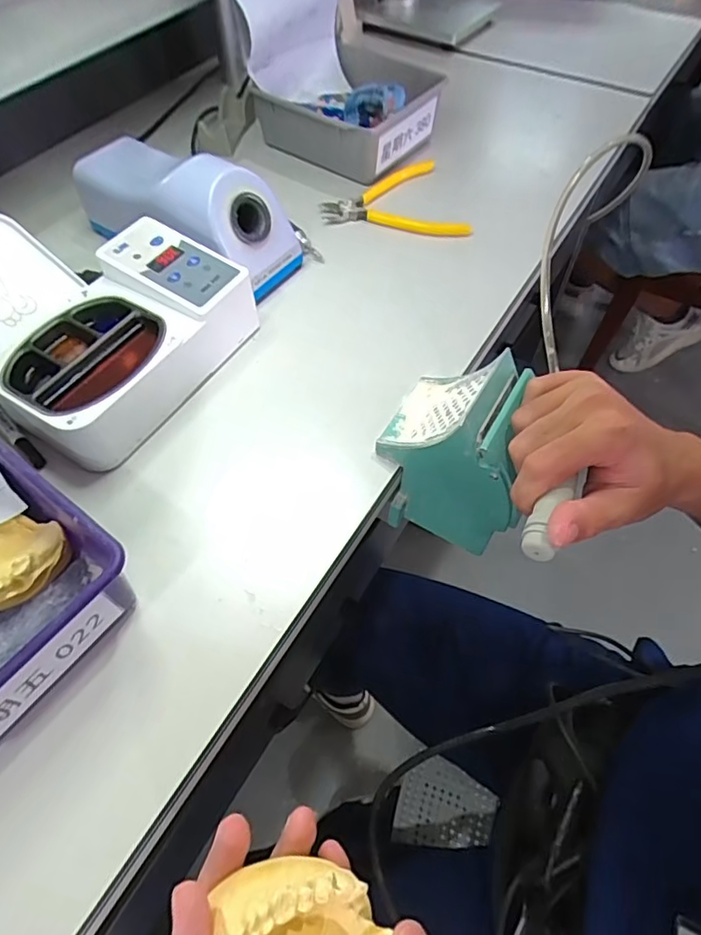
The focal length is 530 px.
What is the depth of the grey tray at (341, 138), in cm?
64.7
